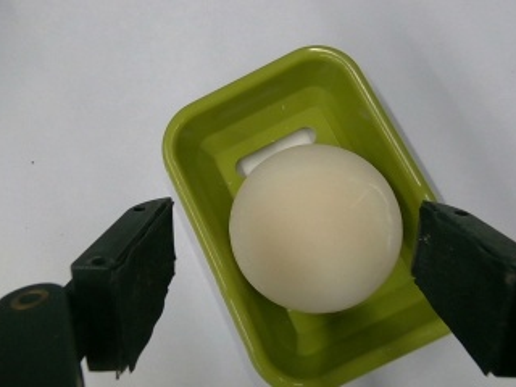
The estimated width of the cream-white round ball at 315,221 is six centimetres.
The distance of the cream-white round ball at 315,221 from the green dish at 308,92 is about seven centimetres.
